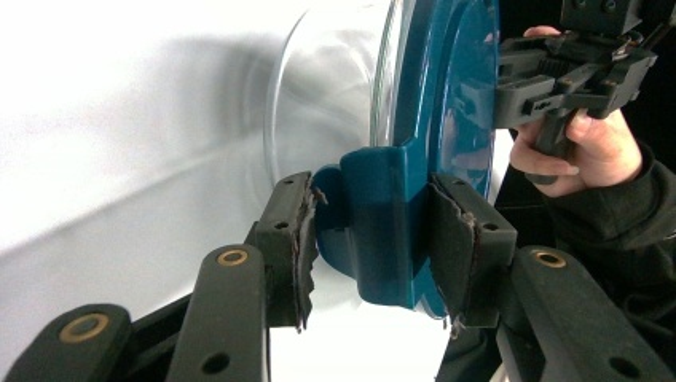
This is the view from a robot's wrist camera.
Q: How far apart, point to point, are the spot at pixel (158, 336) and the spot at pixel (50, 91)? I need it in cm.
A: 10.2 centimetres
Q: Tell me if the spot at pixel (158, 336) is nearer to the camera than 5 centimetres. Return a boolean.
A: false
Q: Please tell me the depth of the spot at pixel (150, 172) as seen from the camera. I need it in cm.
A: 13.1 centimetres
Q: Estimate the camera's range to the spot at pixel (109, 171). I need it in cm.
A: 12.1 centimetres
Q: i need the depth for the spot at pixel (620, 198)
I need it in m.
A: 0.272 metres
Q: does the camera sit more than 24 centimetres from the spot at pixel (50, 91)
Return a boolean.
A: false
